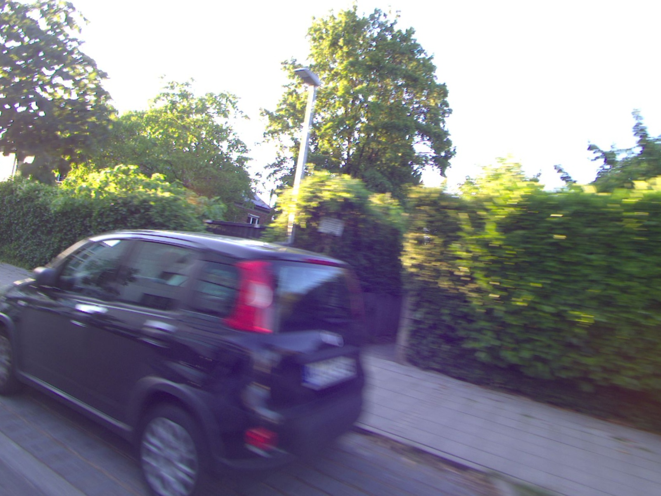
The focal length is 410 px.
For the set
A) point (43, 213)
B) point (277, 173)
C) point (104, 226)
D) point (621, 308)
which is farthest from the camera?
point (277, 173)

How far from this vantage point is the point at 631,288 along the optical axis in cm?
457

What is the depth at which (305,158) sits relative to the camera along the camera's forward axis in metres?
7.68

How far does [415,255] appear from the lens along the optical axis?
604 centimetres

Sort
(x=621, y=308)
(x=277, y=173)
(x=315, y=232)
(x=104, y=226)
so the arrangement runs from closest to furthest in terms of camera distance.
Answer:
(x=621, y=308), (x=315, y=232), (x=104, y=226), (x=277, y=173)

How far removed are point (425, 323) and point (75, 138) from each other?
565 centimetres

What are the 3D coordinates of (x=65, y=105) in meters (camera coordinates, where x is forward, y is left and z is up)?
(6.25, 4.01, 2.07)

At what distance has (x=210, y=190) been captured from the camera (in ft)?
66.0

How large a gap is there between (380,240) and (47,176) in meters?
6.04

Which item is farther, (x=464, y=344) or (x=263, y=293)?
(x=464, y=344)

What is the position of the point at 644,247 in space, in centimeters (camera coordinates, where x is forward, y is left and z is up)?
(456, -352, 0)

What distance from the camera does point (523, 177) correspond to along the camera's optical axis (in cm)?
634

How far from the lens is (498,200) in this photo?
5406 millimetres

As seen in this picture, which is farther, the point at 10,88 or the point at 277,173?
the point at 277,173

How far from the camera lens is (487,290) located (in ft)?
17.6

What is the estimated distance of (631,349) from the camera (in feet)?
15.0

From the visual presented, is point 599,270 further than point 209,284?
Yes

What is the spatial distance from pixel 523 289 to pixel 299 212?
152 inches

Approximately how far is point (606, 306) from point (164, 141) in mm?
15974

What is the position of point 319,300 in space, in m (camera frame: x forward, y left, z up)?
(3.38, 0.09, -0.42)

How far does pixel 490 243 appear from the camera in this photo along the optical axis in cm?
537

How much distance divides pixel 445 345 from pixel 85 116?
5.99 meters

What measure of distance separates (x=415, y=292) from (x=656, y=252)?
9.47ft
